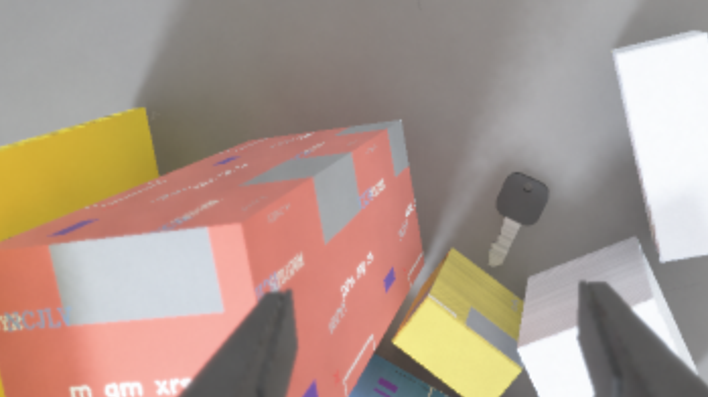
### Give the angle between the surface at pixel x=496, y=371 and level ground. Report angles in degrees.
0 deg

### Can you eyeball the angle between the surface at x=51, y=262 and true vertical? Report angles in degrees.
90 deg

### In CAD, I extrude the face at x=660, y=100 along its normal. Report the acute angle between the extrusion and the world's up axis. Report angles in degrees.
0 deg

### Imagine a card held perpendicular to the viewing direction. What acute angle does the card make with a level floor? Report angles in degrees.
20 deg

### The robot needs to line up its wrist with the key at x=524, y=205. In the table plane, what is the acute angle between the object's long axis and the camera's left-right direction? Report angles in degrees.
68 deg

